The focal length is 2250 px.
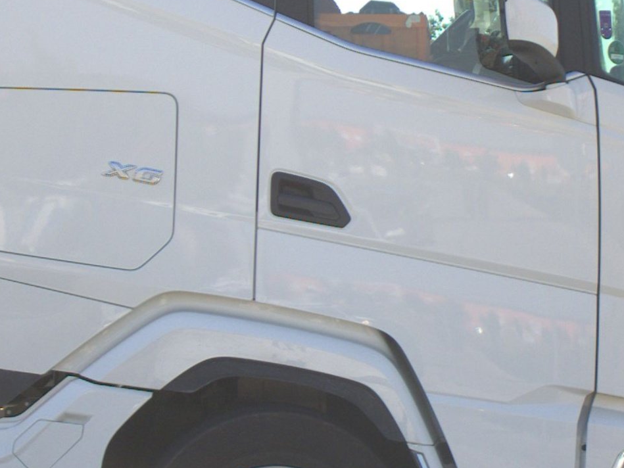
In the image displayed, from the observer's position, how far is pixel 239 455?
7.61 metres

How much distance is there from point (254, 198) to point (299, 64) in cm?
49

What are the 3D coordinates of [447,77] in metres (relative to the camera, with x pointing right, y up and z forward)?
(0.45, 0.52, 7.56)

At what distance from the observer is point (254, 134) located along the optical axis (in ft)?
24.8

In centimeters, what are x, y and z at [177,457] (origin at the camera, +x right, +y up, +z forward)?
(-45, -74, 752)

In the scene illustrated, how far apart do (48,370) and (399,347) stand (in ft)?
3.89

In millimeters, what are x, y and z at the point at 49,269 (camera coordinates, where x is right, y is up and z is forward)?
(-888, -120, 7600)

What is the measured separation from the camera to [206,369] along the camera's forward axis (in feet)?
24.8

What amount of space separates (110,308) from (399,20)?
1.38 meters

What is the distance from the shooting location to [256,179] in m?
7.53

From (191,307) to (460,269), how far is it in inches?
36.0

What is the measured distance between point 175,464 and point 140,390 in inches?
37.1

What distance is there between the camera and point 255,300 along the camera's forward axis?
7.57 m

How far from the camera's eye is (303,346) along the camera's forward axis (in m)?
7.54

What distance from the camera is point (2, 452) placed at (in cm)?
756

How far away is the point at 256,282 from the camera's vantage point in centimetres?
755

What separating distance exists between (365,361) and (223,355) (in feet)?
1.57

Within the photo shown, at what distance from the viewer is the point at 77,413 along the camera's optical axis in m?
8.33
